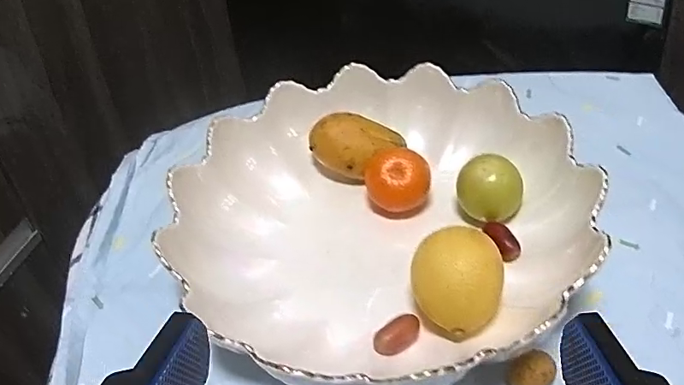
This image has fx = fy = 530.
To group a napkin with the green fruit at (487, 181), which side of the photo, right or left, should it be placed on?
Right
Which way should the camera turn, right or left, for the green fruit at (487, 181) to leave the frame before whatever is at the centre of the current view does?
Left
